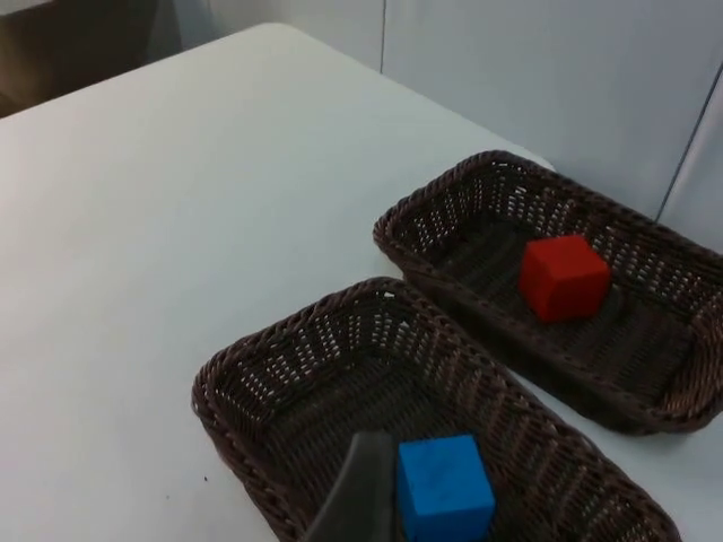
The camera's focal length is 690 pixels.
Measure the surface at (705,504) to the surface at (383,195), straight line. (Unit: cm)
40.7cm.
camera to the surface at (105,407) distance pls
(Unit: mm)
529mm.
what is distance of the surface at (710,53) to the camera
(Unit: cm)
59.5cm.
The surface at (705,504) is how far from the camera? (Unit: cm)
48.6cm.
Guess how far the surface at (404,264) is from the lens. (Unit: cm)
55.0cm.
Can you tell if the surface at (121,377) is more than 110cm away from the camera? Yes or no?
No.
